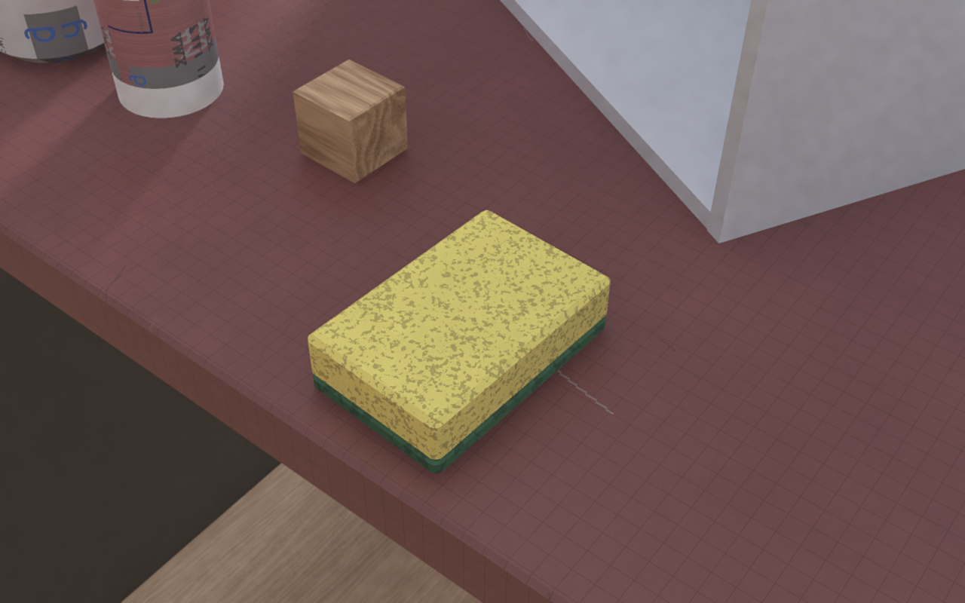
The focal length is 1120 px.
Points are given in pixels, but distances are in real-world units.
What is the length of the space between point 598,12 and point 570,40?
0.030 m

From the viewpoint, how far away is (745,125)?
39.5 centimetres

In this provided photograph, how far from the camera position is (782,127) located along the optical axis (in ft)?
1.324

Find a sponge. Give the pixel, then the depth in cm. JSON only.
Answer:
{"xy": [458, 338], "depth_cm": 35.9}

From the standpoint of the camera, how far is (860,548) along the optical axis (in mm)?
332

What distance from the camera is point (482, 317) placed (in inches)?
14.41

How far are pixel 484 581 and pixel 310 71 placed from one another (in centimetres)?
27.4

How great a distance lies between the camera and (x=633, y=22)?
0.537m

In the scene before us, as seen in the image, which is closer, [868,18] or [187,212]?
[868,18]

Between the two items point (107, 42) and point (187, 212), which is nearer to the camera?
point (187, 212)

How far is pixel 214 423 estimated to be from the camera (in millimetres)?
1367

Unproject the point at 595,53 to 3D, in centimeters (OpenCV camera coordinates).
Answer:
(5.2, -11.5, 51.6)

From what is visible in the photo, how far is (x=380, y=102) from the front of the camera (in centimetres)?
44.5

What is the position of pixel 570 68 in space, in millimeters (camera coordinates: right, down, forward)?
(40, -107, 514)

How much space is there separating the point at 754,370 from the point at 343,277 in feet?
0.500

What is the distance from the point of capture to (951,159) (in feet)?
1.509

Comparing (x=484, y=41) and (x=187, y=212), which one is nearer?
(x=187, y=212)

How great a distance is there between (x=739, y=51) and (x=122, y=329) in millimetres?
301
